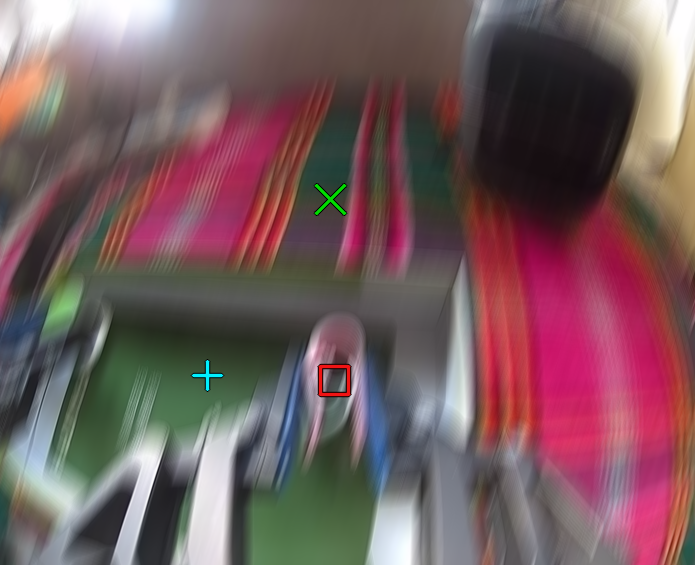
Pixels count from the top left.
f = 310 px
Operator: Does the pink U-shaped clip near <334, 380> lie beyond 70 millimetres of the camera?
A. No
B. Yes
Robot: B. Yes
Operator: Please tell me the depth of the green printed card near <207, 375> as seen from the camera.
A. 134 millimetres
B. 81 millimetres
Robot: A. 134 millimetres
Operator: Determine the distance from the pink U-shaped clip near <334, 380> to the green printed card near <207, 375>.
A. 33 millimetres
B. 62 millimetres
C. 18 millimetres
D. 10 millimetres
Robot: B. 62 millimetres
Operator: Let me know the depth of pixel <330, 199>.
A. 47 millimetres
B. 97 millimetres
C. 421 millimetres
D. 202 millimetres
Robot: D. 202 millimetres
